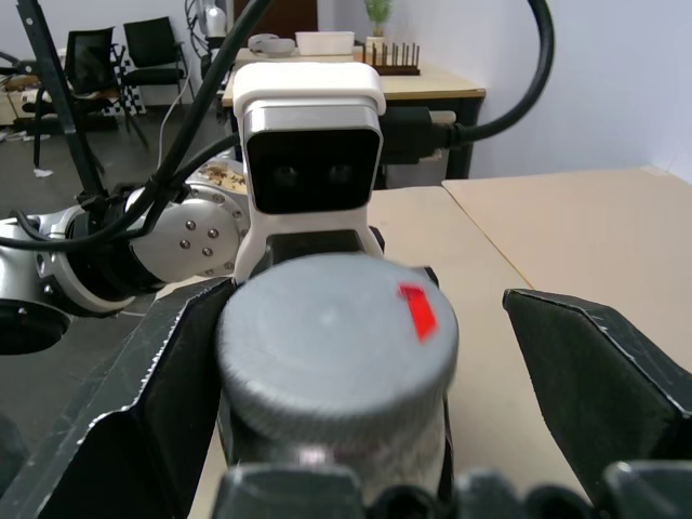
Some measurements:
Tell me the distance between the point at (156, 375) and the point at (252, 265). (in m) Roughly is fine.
Roughly 0.10 m.
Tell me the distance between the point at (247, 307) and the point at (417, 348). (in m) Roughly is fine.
Roughly 0.04 m.
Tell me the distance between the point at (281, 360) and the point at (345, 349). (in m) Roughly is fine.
Roughly 0.01 m.
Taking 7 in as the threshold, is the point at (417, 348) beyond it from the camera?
Nope.
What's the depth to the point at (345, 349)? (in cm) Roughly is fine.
Roughly 8 cm.
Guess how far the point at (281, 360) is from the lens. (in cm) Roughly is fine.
Roughly 8 cm.
